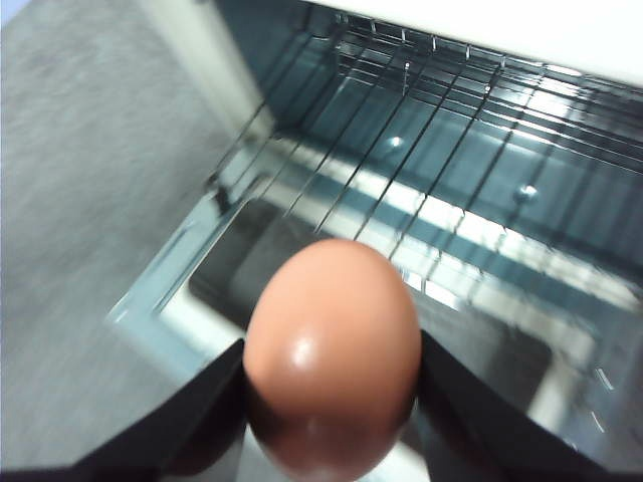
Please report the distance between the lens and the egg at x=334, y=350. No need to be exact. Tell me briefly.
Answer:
Maybe 9 cm.
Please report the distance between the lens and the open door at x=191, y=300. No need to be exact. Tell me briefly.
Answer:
Maybe 35 cm.
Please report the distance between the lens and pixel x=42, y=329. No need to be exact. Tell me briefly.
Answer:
Maybe 37 cm.
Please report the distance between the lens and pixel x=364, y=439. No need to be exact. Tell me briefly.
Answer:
Maybe 9 cm.
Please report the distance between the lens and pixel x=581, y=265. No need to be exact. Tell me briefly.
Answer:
Maybe 28 cm.
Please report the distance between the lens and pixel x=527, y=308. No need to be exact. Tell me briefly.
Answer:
Maybe 29 cm.
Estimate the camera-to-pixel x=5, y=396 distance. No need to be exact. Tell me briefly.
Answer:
Roughly 35 cm.
